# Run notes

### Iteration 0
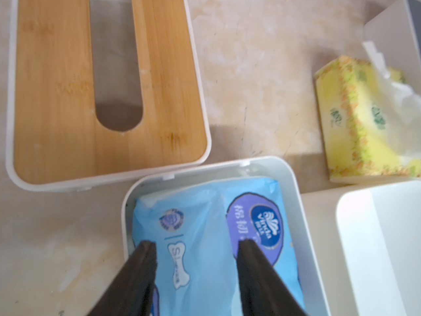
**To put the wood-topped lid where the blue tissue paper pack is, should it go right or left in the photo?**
Right.

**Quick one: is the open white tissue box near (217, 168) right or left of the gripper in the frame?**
Right.


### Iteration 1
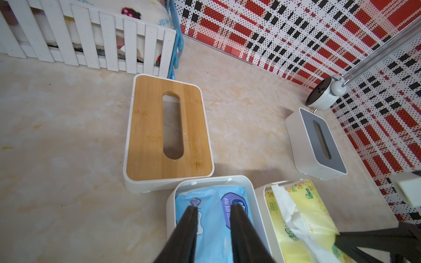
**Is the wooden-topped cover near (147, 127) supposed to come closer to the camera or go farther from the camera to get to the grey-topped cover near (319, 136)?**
Farther.

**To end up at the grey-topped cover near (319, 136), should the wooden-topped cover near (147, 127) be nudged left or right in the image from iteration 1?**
Right.

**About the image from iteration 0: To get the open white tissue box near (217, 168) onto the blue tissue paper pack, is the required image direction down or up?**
Down.

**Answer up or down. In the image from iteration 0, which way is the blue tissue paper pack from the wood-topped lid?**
Down.

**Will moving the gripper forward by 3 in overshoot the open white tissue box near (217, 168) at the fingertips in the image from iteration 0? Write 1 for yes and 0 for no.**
1

